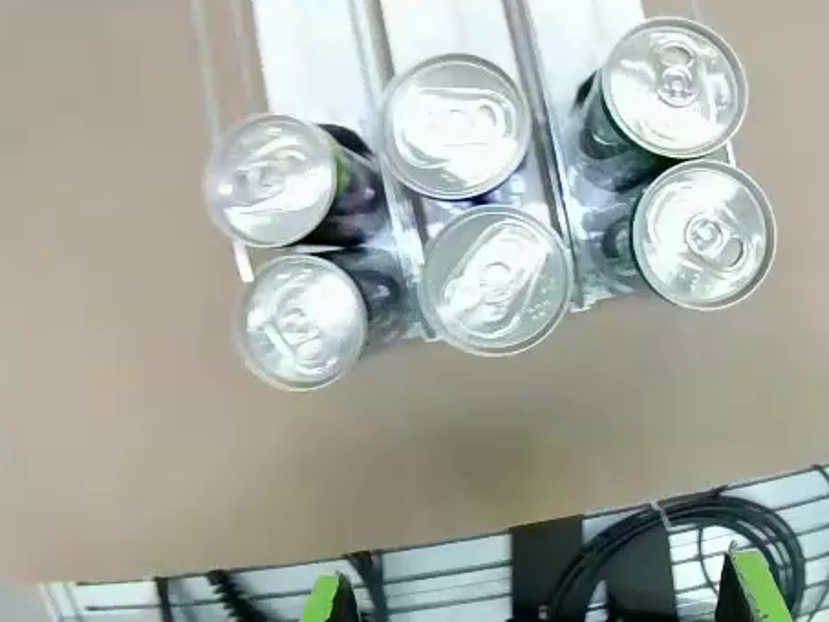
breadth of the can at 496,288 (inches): 2
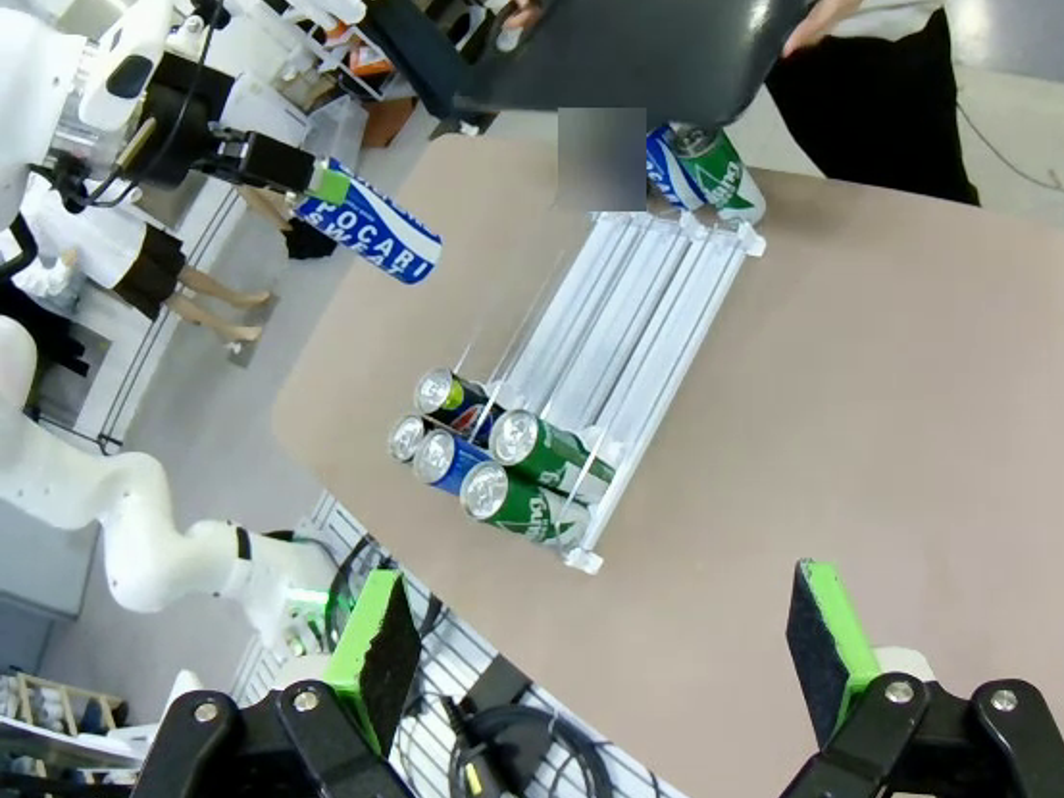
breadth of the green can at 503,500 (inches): 2
